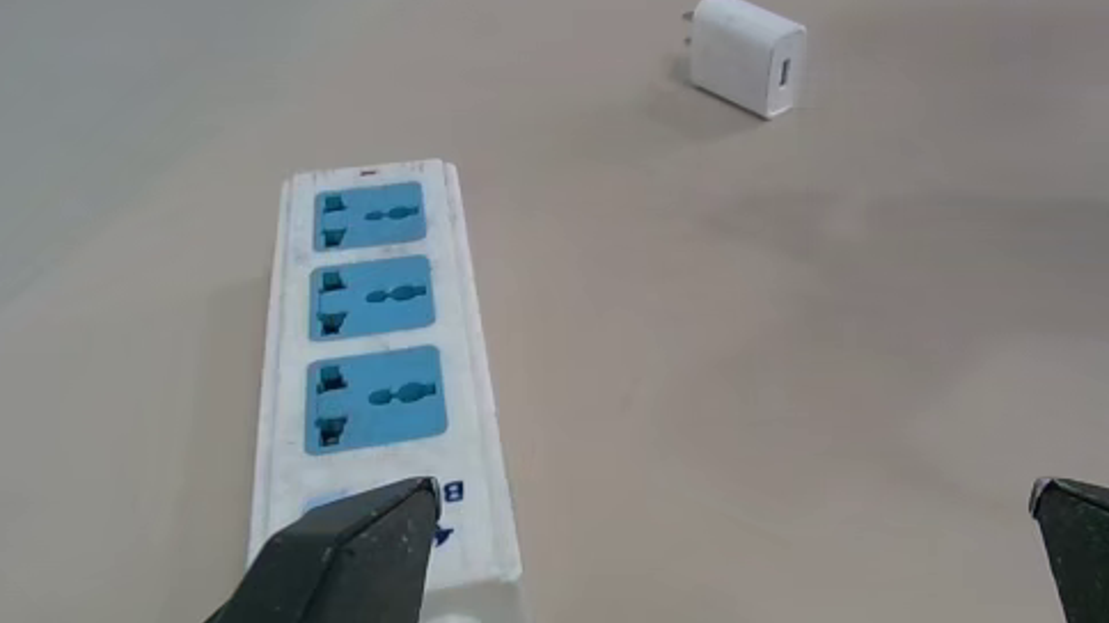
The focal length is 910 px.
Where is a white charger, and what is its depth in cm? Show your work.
Location: (745, 58)
Endpoints: (692, 32), (801, 79)
Size in pixels = √((801 − 692)² + (79 − 32)²) = 119 px
True size ≈ 5.1 cm
Distance = focal length × true size / size in pixels = 910 × 5.1 / 119 = 39.0 cm
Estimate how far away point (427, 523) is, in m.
0.102
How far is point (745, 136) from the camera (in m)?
0.374
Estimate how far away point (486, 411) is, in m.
0.216
